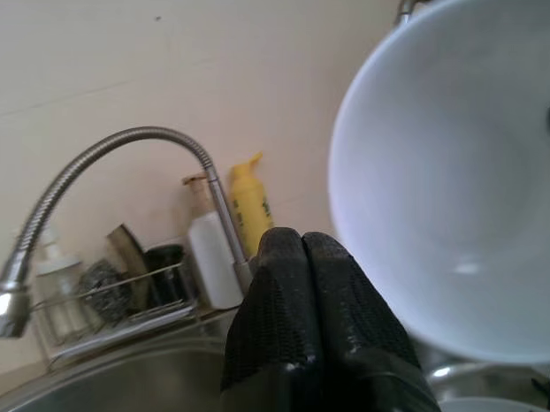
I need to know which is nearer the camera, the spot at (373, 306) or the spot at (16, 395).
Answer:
the spot at (373, 306)
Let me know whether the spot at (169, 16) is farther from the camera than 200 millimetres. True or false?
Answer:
true
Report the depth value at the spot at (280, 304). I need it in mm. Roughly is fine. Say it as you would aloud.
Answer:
sixty-two millimetres
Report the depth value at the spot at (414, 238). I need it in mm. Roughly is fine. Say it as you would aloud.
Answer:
one hundred forty-seven millimetres
